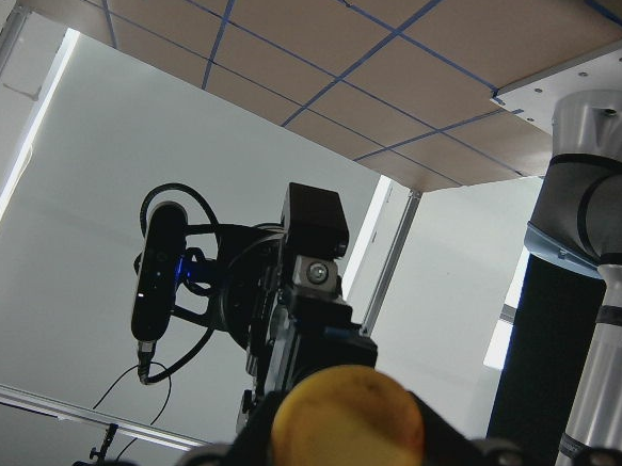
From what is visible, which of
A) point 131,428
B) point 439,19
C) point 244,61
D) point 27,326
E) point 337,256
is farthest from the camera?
point 27,326

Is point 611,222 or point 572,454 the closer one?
point 572,454

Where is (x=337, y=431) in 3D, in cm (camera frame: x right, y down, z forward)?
(0.7, 4.9, 12.2)

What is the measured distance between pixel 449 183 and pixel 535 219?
2.198ft

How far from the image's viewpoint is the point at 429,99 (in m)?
0.911

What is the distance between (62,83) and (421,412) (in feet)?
7.830

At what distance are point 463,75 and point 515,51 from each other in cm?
11.5

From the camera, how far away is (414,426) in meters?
0.128

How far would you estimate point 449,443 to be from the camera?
11.8cm

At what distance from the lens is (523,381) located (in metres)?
1.494

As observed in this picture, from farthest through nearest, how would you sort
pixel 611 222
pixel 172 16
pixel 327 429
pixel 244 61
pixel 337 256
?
pixel 244 61 > pixel 172 16 > pixel 611 222 > pixel 337 256 > pixel 327 429

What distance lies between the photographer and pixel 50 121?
6.994 feet

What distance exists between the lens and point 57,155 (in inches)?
84.44

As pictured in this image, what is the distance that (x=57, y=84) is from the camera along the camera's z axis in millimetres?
2122

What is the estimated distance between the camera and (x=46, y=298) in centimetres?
216.0

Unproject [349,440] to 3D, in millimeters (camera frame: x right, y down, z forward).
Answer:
(9, 51, 122)

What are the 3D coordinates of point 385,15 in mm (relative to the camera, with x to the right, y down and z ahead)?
(106, -309, 708)

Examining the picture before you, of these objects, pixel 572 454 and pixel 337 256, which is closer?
pixel 337 256

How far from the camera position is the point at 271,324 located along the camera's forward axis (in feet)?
0.798

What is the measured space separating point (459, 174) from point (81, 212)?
5.461 feet

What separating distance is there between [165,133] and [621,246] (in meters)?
2.006

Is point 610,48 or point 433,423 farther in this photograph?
point 610,48

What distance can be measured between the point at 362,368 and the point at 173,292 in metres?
0.204
